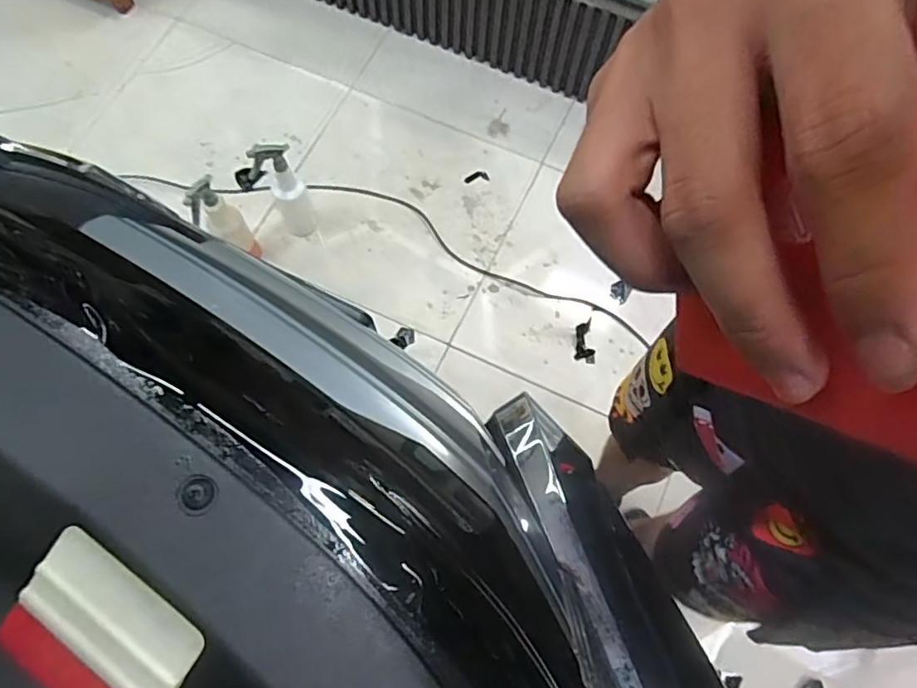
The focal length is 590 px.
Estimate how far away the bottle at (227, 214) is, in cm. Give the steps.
Edges: (194, 184), (259, 258)
True span ≈ 23.4 cm
Span in pixels = √((259 − 194)² + (258 − 184)²) = 98 px
Depth = focal length × true span / span in pixels = 590 × 23.4 / 98 = 140.9 cm
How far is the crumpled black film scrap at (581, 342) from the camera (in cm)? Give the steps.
Edges: (587, 319), (586, 363)
True span ≈ 11.0 cm
Span in pixels = √((587 − 586)² + (363 − 319)²) = 44 px
Depth = focal length × true span / span in pixels = 590 × 11.0 / 44 = 147.5 cm
